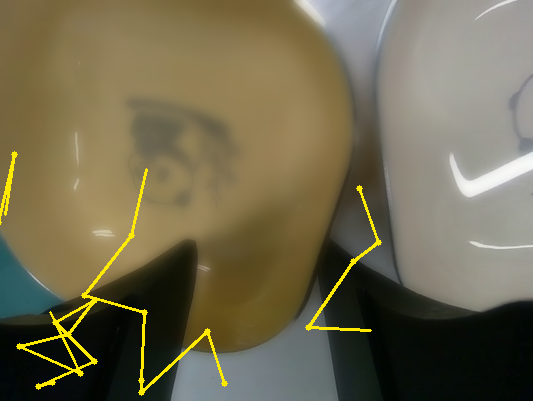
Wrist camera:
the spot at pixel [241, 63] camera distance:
133 mm
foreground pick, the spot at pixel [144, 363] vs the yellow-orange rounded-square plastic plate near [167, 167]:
the spot at pixel [144, 363]
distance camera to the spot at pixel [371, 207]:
141 mm
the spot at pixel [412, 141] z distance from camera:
119 mm
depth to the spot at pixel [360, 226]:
145 mm
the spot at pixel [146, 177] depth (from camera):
159 mm
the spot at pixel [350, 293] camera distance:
88 mm
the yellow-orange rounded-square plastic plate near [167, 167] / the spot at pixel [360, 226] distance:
93 mm
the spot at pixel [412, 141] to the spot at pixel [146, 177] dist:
118 mm
